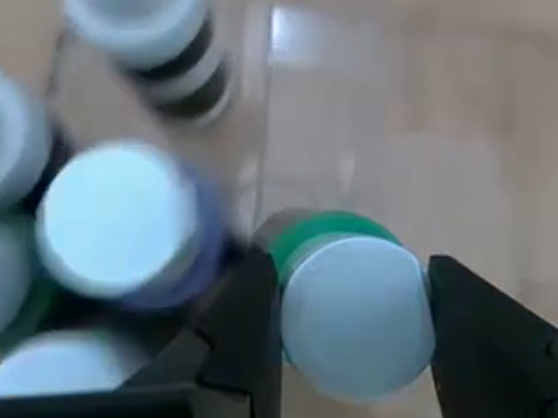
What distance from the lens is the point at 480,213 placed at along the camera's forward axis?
0.20 m

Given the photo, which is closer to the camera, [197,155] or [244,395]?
[244,395]

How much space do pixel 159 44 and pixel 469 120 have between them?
0.12m

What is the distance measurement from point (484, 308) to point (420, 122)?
137mm

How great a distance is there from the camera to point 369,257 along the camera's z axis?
0.296 ft

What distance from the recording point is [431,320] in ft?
0.30

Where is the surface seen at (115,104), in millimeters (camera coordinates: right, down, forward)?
(-59, -38, 213)

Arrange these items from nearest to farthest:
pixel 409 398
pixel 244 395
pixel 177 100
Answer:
1. pixel 244 395
2. pixel 177 100
3. pixel 409 398

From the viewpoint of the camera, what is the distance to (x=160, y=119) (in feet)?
0.68

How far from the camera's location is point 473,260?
0.662ft

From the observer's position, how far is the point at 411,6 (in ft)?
0.71

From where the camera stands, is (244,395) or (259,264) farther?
(259,264)

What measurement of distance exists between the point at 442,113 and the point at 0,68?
0.533ft

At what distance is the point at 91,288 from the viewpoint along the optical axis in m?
0.10

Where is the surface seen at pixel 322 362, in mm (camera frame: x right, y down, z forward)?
(7, 23, 89)

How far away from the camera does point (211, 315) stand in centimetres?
8.0

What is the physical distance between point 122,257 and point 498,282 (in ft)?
0.47
